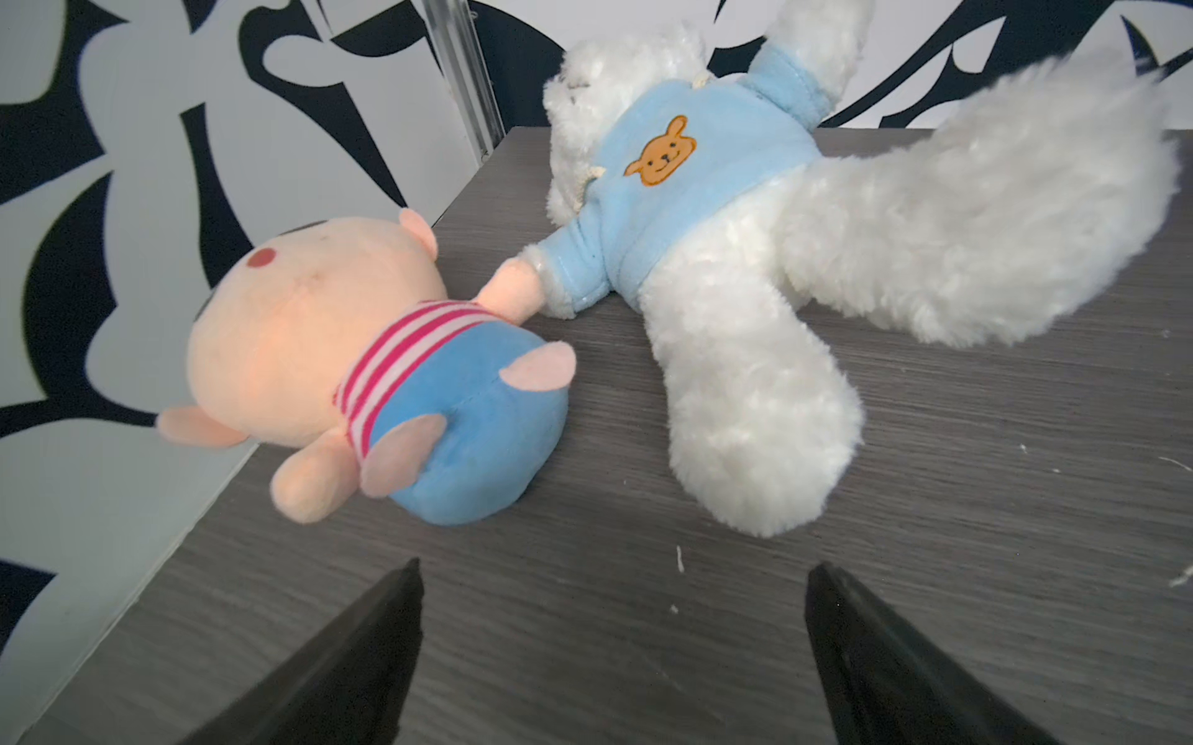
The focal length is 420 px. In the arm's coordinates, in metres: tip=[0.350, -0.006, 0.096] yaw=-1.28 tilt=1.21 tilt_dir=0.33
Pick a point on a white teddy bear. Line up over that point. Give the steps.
White teddy bear: pixel (959, 239)
Going straight down, the gripper lands at: (627, 660)
Gap right in the image ~ 0.107 m
Gap up in the image ~ 0.081 m
Image right, in the arm's axes = (cos(yaw), sin(yaw)) = (cos(-1.28), sin(-1.28)) = (0.287, -0.958)
Image up, in the arm's axes = (-sin(yaw), cos(yaw)) = (0.958, 0.287)
Move = gap right * image right + gap up * image up = 0.107 * (0.287, -0.958) + 0.081 * (0.958, 0.287) = (0.108, -0.079) m
New position = tip + move = (0.350, -0.006) + (0.108, -0.079) = (0.458, -0.085) m
Distance to move = sqrt(0.108**2 + (-0.079)**2) = 0.134 m
Lined up already (within 0.02 m)? 0.134 >= 0.02, so no
